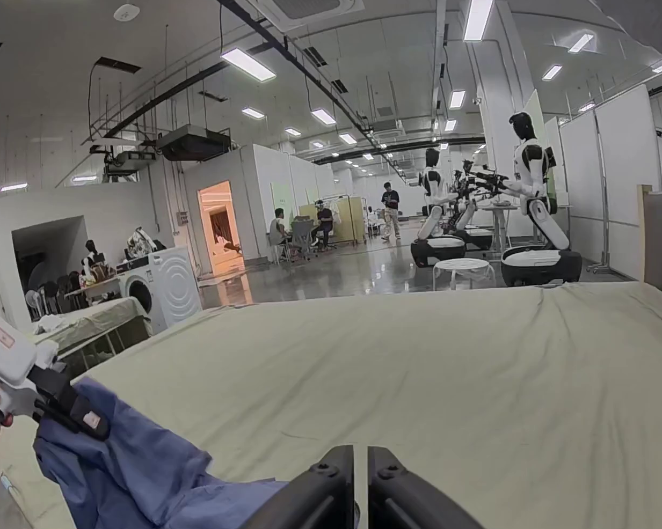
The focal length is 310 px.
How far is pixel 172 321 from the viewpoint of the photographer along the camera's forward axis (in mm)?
2679

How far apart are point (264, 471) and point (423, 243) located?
384.8 centimetres

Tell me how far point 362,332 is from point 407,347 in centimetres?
16.7

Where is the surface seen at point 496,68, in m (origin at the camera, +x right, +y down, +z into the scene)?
(3.153, -4.179, 4.884)

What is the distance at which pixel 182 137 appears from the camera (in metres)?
6.115

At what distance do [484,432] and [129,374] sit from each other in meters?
0.916

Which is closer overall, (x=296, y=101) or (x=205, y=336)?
(x=205, y=336)

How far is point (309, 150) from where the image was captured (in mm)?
8422

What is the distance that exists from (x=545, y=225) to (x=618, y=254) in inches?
44.35

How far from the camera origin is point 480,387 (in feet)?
1.406

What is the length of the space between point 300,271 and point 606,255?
485.9cm

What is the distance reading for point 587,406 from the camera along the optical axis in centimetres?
30.3

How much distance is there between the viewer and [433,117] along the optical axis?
774.4cm

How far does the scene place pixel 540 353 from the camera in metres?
0.485

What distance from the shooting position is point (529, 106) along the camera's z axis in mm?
3034

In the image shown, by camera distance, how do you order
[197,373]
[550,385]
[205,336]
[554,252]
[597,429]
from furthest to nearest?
[554,252], [205,336], [197,373], [550,385], [597,429]

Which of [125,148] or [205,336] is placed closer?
[205,336]

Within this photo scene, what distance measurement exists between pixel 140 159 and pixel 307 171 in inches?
173.19

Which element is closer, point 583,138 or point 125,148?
point 583,138

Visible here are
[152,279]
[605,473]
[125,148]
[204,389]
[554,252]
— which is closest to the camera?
[605,473]

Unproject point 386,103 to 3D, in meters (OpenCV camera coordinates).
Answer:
(1.482, -4.737, 8.157)

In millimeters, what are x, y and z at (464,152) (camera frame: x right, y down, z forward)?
(3471, -3153, 7456)

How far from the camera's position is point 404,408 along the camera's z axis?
0.418m
